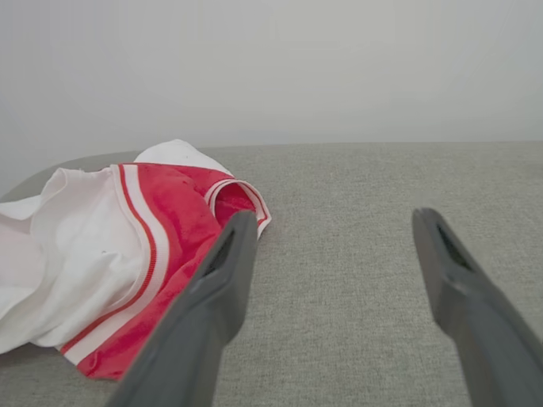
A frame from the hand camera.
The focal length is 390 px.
### From the camera's point of view, is pixel 44,324 or pixel 194,390 farther away? Tell me briefly.
I think pixel 44,324.

### Range to pixel 538,102? Use centimetres. Tell me briefly.
It's roughly 56 centimetres from the lens.

### Is the gap between the camera and pixel 355,329 smaller than 40 centimetres? Yes or no?
Yes

### What's the z-distance of pixel 94,89 from the camera? Use centimetres. Tell me briefly.
It's roughly 62 centimetres from the lens.

### need distance pixel 518,364 to pixel 194,390
Use centimetres. Tell me briefly.
Around 5 centimetres.

### how far away is pixel 40,7 from the camera in this shot
Use centimetres. Tell me briefly.
Roughly 55 centimetres from the viewpoint.

### How far is pixel 518,364 from me, looking through this camera? Use centimetres. Tell me briefly.
About 6 centimetres.

